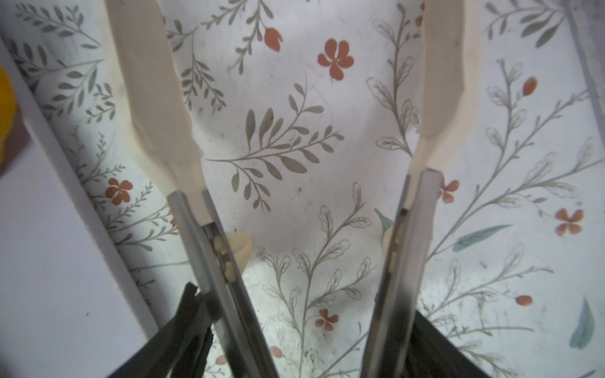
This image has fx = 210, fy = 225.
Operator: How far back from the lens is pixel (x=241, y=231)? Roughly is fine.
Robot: 11 centimetres
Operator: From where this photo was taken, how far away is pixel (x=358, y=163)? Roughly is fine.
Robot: 11 centimetres
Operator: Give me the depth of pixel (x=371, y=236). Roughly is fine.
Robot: 11 centimetres
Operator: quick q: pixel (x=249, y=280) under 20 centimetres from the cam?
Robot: yes
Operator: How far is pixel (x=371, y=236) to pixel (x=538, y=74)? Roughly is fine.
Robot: 10 centimetres
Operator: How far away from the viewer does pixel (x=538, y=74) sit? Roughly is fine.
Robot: 10 centimetres
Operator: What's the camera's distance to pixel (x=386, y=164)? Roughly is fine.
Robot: 10 centimetres
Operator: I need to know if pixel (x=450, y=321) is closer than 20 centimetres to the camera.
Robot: yes
